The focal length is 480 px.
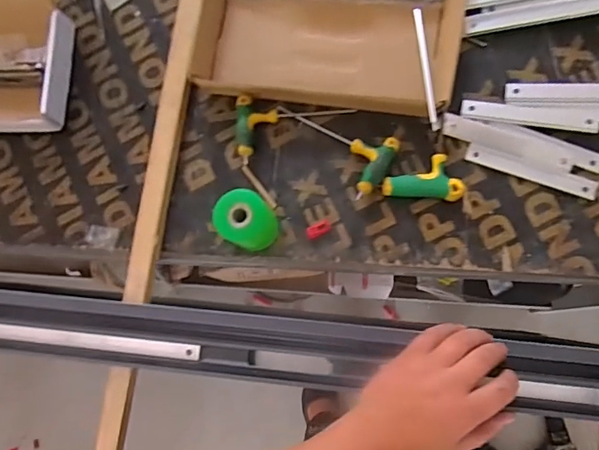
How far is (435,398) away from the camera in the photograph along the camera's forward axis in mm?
367

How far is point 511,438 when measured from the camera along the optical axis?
1.15m

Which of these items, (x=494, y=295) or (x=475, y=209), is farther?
(x=494, y=295)

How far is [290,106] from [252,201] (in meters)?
0.13

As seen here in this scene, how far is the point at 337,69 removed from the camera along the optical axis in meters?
0.56

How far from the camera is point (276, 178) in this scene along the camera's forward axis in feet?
1.81

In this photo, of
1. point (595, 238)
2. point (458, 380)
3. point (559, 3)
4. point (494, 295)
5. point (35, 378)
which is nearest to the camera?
point (458, 380)

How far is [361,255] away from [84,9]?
1.490ft

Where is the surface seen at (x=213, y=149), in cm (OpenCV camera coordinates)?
(-9.6, -8.3, 57.6)

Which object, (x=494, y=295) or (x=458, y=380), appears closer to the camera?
(x=458, y=380)

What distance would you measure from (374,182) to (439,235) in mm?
91

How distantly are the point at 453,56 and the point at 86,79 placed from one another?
427 millimetres

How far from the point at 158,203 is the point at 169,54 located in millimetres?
173

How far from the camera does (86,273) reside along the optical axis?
1.31 meters

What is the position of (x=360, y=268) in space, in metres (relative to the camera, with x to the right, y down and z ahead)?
(0.068, 0.049, 0.523)

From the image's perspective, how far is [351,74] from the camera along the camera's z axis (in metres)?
0.55

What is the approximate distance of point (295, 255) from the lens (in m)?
0.53

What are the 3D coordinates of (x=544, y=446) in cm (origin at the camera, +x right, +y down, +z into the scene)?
(63.8, 57.3, 115.4)

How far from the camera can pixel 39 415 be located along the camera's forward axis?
5.035ft

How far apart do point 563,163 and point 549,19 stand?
0.16m

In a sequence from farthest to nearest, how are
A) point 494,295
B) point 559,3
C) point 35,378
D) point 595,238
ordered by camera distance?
1. point 35,378
2. point 494,295
3. point 559,3
4. point 595,238

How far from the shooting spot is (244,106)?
1.855ft

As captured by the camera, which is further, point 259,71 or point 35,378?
point 35,378
